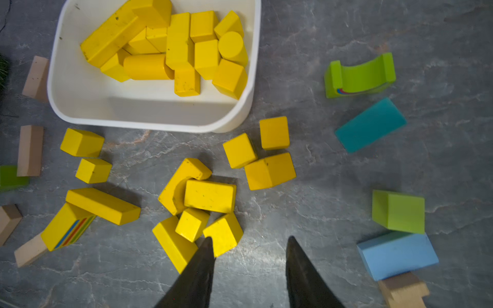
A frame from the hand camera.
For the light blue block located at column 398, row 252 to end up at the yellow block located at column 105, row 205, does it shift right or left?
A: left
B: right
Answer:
A
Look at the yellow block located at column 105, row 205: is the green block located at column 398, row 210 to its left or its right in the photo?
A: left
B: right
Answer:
B
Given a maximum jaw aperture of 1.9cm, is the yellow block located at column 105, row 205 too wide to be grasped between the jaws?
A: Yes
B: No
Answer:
A
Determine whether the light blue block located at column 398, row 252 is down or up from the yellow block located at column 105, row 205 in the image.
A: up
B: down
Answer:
B
